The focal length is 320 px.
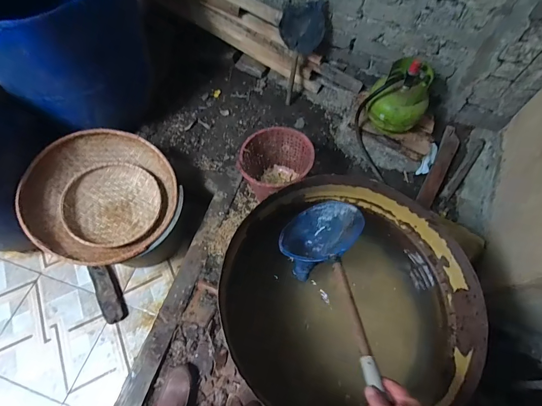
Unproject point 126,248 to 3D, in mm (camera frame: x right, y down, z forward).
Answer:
(-544, 173, 1221)

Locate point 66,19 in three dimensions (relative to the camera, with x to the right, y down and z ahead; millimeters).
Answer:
(-665, -596, 1049)

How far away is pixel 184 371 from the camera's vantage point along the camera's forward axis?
1150 millimetres

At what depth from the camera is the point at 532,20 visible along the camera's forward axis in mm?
1157

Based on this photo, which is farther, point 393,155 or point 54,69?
point 393,155

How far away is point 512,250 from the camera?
1.123 metres

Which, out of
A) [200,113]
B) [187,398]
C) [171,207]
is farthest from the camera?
[200,113]

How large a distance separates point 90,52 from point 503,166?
1.737 m

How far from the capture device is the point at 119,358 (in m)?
1.341

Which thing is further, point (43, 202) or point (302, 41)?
point (302, 41)

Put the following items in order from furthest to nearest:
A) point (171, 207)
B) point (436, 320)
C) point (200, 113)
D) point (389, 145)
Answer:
point (200, 113) → point (389, 145) → point (171, 207) → point (436, 320)

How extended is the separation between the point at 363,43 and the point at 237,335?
136.5cm

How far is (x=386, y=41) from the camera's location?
57.21 inches

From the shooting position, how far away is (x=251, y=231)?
0.948 meters

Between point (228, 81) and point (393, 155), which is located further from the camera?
point (228, 81)

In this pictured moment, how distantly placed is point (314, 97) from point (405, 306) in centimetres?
121.8

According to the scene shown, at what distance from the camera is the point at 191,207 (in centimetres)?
153.0

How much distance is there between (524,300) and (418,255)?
0.499 metres

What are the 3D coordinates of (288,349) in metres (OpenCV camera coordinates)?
(0.055, 0.447, 0.985)

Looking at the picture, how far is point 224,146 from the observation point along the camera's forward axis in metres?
1.614

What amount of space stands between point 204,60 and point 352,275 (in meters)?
1.401

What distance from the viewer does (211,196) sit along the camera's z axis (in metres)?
1.518

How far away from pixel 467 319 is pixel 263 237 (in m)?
0.547
